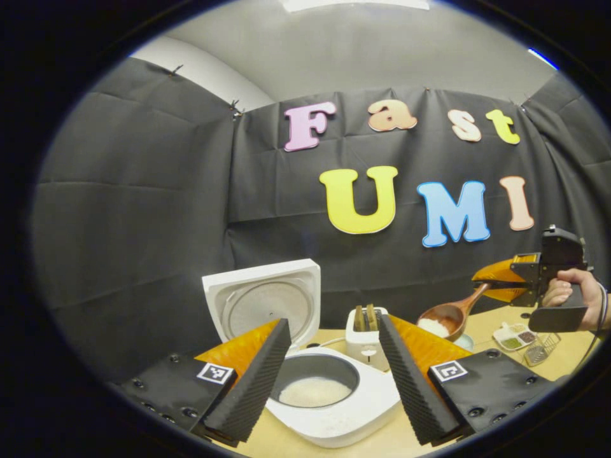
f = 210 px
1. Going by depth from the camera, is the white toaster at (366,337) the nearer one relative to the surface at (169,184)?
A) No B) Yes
B
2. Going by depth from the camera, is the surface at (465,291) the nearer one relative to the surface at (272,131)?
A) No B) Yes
B
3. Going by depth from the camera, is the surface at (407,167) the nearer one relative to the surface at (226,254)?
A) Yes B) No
A
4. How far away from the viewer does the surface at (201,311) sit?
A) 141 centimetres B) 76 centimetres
B
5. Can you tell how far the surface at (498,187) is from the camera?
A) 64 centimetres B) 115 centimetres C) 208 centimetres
A
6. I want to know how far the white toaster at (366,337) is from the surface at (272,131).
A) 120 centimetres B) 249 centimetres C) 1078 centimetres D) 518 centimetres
A
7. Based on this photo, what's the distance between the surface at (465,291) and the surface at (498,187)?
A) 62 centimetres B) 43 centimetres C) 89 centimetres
A
